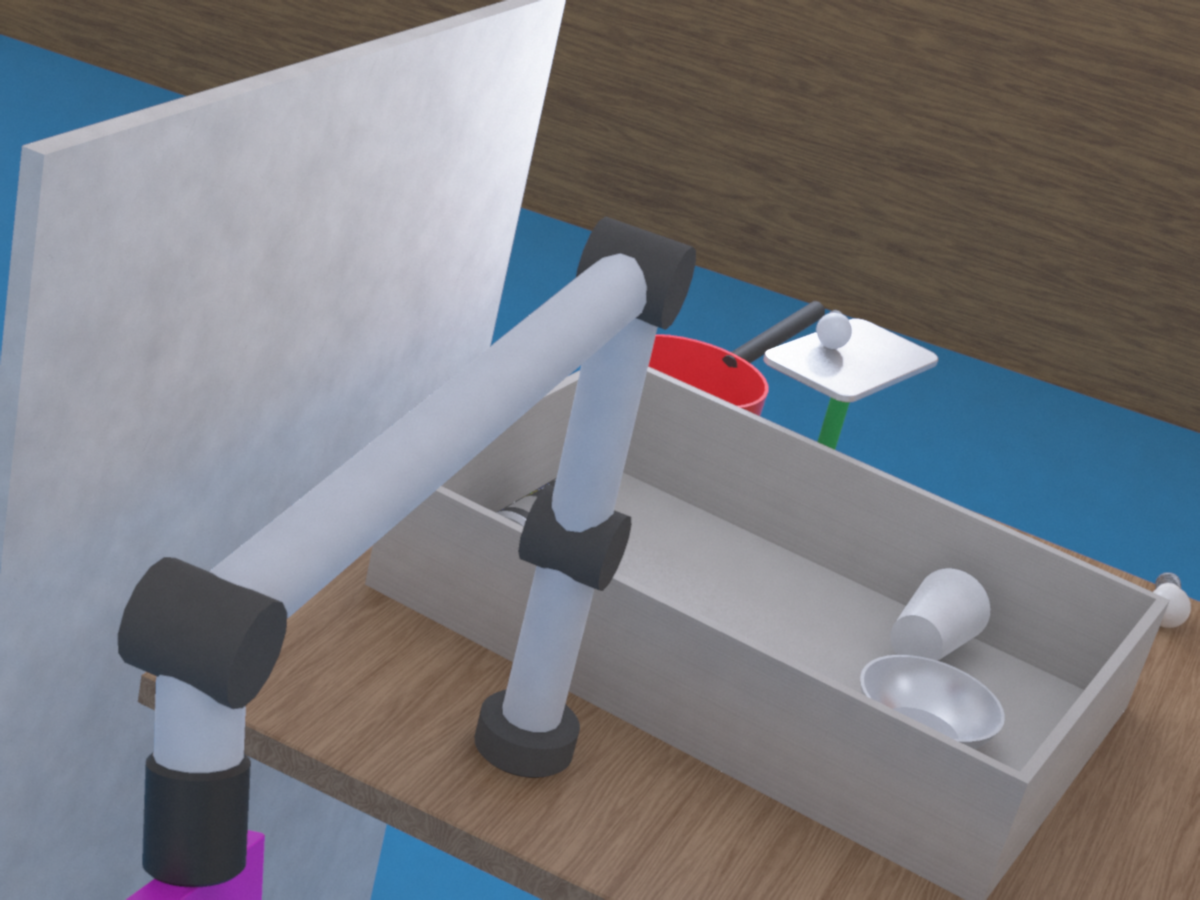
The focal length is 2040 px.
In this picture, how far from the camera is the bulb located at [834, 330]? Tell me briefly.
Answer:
In this image, the depth of the bulb located at [834, 330] is roughly 208 centimeters.
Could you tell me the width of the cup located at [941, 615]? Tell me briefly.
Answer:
Measured across, the cup located at [941, 615] comes to 7 centimeters.
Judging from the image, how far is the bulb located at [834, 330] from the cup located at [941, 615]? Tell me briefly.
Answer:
The bulb located at [834, 330] and the cup located at [941, 615] are 36 centimeters apart.
